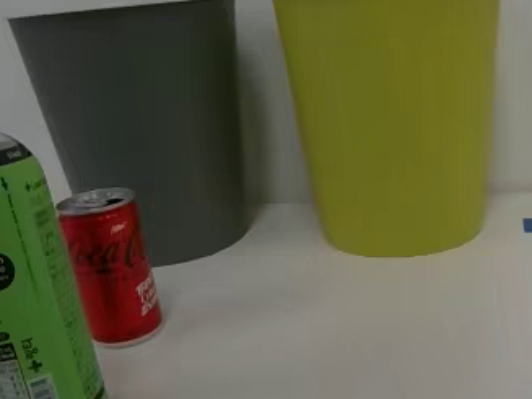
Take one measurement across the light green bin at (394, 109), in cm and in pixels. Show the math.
Real size ≈ 16.9 cm
Edges: (299, 126), (490, 109)
Size in the image = √((490 − 299)² + (126 − 109)²) = 192 px
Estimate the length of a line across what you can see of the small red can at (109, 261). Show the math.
Real size ≈ 11.1 cm
Edges: (92, 191), (130, 342)
Size in the image = √((130 − 92)² + (342 − 191)²) = 156 px
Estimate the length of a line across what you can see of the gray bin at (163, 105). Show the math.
Real size ≈ 16.6 cm
Edges: (55, 145), (239, 126)
Size in the image = √((239 − 55)² + (145 − 126)²) = 185 px
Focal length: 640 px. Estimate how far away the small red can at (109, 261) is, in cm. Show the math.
Distance from the camera = focal length × real size / size in the image = 640 × 11.1 / 156 = 45.5 cm
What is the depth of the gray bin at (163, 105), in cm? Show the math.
Distance from the camera = focal length × real size / size in the image = 640 × 16.6 / 185 = 57.4 cm
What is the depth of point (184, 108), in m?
0.549
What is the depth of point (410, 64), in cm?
49.4
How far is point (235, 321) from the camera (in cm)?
48.4
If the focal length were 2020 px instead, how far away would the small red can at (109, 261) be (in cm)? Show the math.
Distance from the camera = focal length × real size / size in the image = 2020 × 11.1 / 156 = 143.7 cm
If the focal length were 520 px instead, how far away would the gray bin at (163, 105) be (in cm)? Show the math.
Distance from the camera = focal length × real size / size in the image = 520 × 16.6 / 185 = 46.7 cm
